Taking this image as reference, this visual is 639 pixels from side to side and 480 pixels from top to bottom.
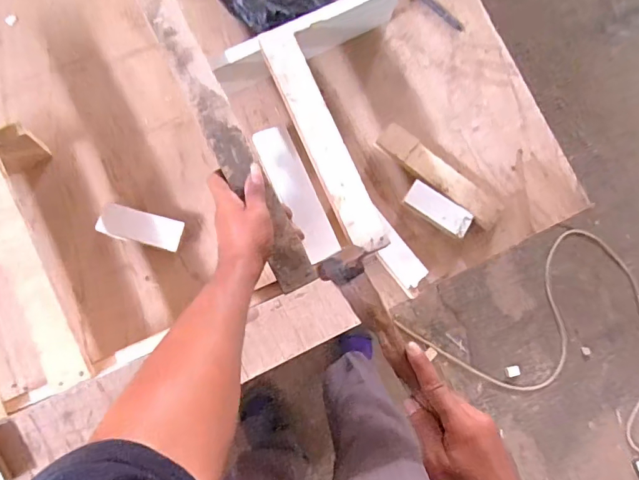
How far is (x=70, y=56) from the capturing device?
63.8 centimetres

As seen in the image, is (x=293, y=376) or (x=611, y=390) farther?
(x=611, y=390)

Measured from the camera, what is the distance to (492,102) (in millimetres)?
695

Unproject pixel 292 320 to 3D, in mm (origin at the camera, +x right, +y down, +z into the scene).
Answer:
(-36, 109, 627)

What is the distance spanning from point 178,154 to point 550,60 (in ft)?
5.41

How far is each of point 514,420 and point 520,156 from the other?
0.98m

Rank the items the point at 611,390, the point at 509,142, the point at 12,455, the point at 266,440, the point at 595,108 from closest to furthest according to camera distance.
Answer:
the point at 12,455 < the point at 509,142 < the point at 266,440 < the point at 611,390 < the point at 595,108

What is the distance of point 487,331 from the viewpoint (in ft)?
4.69

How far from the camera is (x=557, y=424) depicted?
136.4 centimetres

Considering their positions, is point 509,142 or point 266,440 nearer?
point 509,142

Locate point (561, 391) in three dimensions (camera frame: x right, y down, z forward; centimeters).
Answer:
(72.5, 45.3, 137.5)

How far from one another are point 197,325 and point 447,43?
57.9 centimetres

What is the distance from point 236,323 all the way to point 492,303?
118.0 centimetres

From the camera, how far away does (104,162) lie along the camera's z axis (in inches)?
24.11

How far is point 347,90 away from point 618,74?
137.4cm

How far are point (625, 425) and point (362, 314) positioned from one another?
4.349ft

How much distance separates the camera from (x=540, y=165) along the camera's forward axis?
0.71 meters

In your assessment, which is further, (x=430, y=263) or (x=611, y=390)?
(x=611, y=390)

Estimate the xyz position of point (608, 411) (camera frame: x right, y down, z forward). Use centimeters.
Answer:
(85.7, 50.8, 136.3)

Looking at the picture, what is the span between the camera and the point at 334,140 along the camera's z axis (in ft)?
1.84

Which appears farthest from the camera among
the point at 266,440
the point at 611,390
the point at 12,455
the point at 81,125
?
the point at 611,390

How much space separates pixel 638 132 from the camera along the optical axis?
157.2cm

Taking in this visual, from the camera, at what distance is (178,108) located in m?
0.64
